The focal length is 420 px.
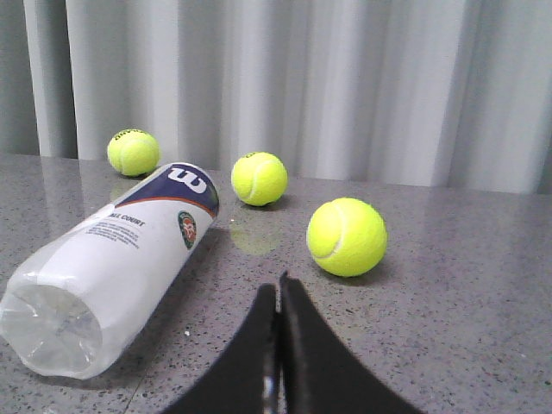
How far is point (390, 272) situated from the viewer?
0.378 meters

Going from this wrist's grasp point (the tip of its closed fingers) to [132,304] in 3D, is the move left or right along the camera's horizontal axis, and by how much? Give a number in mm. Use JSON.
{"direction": "left", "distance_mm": 81}

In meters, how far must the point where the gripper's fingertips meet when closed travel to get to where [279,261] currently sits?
0.268

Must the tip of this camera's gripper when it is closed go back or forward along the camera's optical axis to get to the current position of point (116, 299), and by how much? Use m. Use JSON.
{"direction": "forward", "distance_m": 0.113}

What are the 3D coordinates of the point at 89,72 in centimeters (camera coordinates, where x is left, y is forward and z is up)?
(27.6, 64.3, 18.8)

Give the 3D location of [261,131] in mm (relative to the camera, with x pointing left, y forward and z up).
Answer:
(18, 652, 101)

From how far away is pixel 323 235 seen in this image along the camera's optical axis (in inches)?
13.60

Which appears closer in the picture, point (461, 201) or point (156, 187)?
point (156, 187)

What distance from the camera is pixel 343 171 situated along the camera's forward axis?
0.668 meters

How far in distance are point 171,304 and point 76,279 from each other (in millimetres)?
100

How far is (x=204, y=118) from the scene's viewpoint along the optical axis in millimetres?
669

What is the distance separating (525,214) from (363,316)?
0.368 m

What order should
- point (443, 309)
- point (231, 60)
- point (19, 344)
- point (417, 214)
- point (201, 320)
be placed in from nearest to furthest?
point (19, 344), point (201, 320), point (443, 309), point (417, 214), point (231, 60)

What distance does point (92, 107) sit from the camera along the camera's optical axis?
661mm

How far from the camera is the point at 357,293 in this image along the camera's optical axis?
339mm

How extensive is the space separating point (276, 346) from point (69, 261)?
0.179m

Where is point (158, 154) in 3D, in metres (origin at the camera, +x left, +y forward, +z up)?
(0.167, 0.616, 0.061)

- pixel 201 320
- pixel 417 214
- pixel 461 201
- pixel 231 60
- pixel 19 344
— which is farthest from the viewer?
pixel 231 60

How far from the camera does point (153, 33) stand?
0.621 meters

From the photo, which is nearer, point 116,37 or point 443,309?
point 443,309

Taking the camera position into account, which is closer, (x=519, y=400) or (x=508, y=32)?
(x=519, y=400)

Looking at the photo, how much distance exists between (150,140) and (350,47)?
1.018 feet

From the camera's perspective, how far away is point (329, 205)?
359mm

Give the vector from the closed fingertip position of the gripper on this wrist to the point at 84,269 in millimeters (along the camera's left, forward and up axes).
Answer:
(102, 109, -6)

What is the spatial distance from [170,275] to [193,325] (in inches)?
1.52

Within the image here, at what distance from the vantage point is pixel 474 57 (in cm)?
62.4

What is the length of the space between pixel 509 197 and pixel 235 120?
0.426m
